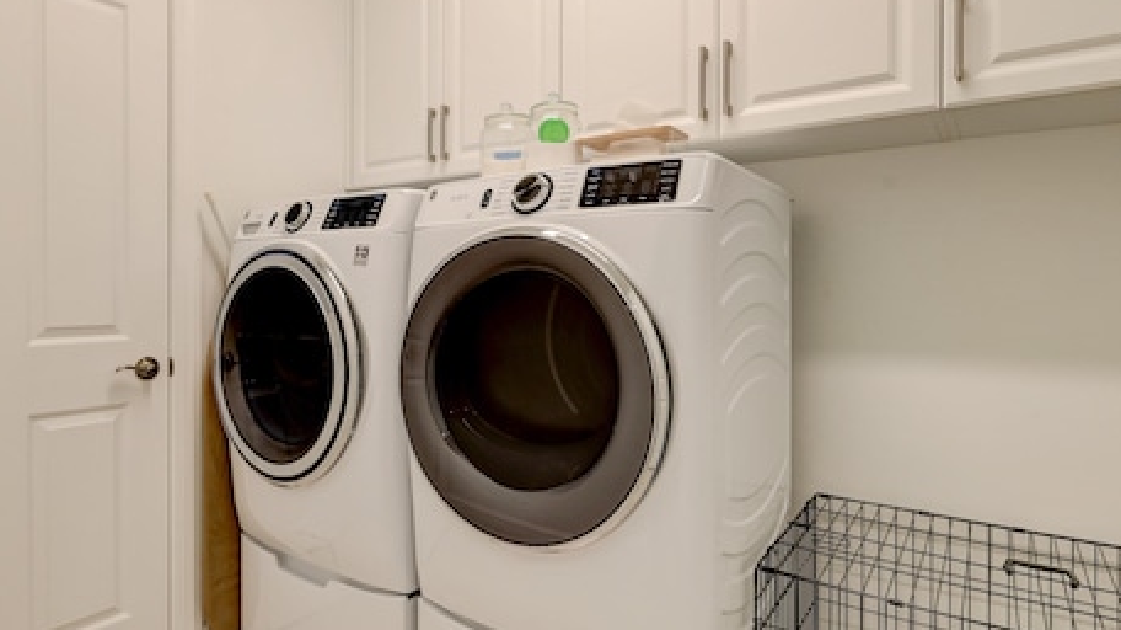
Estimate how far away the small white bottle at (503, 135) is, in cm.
172.1
